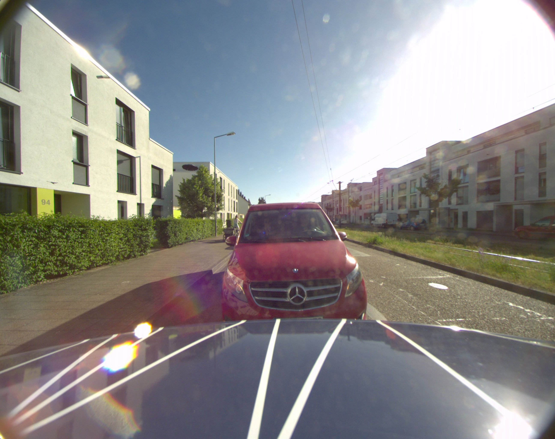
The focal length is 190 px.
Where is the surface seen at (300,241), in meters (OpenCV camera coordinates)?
(0.45, 0.42, 4.05)

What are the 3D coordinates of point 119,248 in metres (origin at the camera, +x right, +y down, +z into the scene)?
(-5.28, 0.90, 6.47)

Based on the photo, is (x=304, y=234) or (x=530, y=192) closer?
(x=304, y=234)

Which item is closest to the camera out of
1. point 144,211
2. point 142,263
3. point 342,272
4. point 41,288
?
point 342,272

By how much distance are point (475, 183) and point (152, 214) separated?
1419 inches

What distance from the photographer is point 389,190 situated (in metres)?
43.4

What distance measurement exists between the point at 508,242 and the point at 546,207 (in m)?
13.3

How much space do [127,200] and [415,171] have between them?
4188cm

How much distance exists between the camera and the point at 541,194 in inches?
735

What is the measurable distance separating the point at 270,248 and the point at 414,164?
44.7 metres

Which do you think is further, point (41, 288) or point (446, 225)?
point (446, 225)

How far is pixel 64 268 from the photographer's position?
188 inches

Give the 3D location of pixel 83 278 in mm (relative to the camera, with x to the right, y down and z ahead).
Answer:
(-5236, 1518, 5230)

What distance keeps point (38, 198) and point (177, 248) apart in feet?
17.7

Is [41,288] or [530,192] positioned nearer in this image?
[41,288]

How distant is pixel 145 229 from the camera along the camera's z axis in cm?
758

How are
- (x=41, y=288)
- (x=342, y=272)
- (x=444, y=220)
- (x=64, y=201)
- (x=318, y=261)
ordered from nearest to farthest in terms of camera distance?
(x=342, y=272) < (x=318, y=261) < (x=41, y=288) < (x=64, y=201) < (x=444, y=220)

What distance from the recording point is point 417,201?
114 feet

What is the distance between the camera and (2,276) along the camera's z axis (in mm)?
3707

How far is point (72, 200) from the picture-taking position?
917cm

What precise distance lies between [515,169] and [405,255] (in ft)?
83.4

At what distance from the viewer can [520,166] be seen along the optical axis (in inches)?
801

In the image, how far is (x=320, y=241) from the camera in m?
3.92
